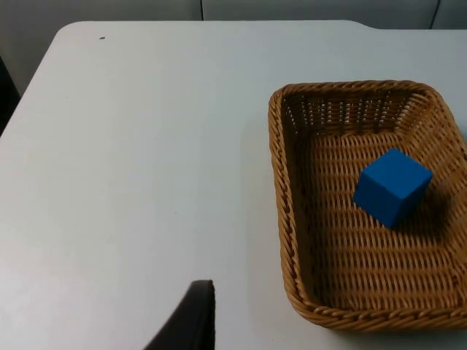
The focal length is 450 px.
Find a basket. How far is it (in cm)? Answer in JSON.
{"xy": [357, 275], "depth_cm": 43.0}
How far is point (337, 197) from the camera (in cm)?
49.2
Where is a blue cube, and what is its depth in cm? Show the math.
Location: (392, 184)
Opposite edges: (370, 214), (412, 158)
Size in pixels = √((412 − 370)² + (214 − 158)²) = 70 px
Actual size ≈ 6.9 cm
Distance from the camera = focal length × actual size ÷ size in pixels = 450 × 6.9 ÷ 70 = 44.4 cm
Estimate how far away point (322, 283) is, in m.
0.423
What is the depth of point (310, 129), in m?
0.556
